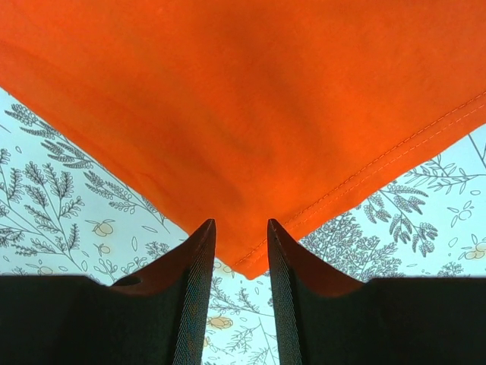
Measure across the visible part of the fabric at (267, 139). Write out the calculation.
Physical size: about 21.4 cm
Endpoints: (70, 139), (458, 139)
Size in the image = 458 - 70 = 388 px
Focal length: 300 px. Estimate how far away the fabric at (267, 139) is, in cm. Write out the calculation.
Depth = focal length * physical size / size in the image = 300 * 21.4 / 388 = 16.5 cm
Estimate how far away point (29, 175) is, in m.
0.177
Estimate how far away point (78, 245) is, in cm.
20.8
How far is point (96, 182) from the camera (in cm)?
18.0
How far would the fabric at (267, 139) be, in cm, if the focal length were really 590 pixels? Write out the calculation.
Depth = focal length * physical size / size in the image = 590 * 21.4 / 388 = 32.5 cm
